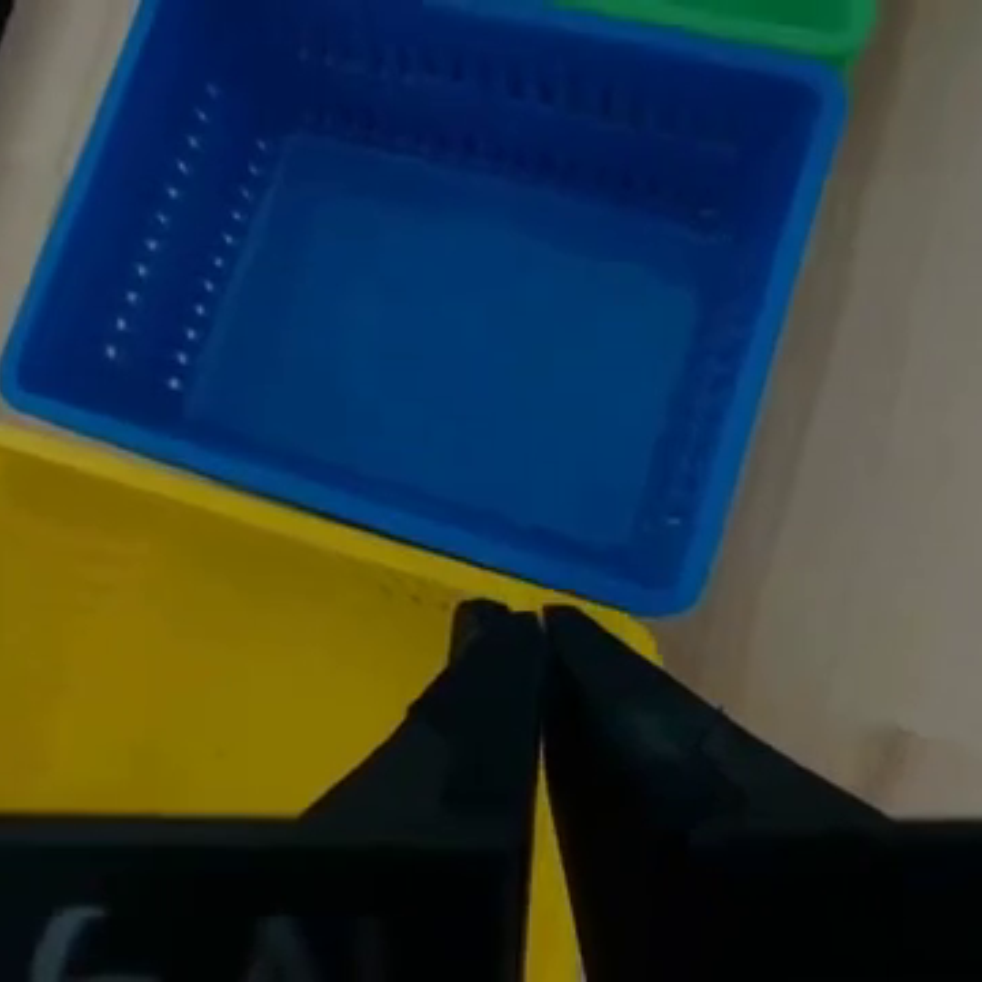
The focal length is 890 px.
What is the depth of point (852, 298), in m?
0.237
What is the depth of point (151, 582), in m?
0.239
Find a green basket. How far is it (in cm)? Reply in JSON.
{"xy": [827, 42], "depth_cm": 17.4}
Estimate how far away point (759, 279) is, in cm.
17.8
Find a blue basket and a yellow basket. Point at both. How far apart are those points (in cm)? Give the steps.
Blue basket: at (407, 301), depth: about 24.6 cm
Yellow basket: at (167, 642), depth: about 23.8 cm
Offset in the image plane: about 11.4 cm
Depth offset = 24.6 - 23.8 = 0.8 cm
Straight-line distance = sqrt(offset in the image plane^2 + depth offset^2) = sqrt(11.4^2 + 0.8^2) = 11.4 cm
